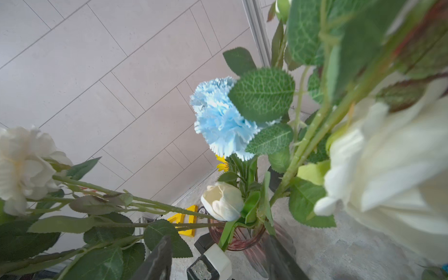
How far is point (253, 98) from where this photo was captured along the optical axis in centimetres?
9.6

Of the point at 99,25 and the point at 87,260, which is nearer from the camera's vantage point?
the point at 87,260

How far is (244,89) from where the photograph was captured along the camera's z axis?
0.308 ft

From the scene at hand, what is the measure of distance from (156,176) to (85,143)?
0.25m

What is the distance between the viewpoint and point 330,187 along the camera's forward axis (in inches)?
2.76

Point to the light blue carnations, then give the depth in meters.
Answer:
(219,121), 0.122 meters

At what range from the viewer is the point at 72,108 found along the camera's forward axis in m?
0.44

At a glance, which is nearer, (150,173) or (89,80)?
(89,80)

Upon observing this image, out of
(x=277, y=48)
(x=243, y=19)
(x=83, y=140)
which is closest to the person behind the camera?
(x=277, y=48)

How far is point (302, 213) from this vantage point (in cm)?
12.4

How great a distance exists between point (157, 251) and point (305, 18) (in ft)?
0.40

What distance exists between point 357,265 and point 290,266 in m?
0.36

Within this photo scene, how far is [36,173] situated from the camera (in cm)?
13.1

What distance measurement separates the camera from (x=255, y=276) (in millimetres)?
356

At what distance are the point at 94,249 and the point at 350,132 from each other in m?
0.21

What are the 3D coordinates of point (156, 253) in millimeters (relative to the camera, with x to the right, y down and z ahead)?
(-32, 50, 73)

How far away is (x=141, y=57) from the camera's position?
461 millimetres

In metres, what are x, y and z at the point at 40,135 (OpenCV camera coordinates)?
(-0.173, -0.004, 0.147)
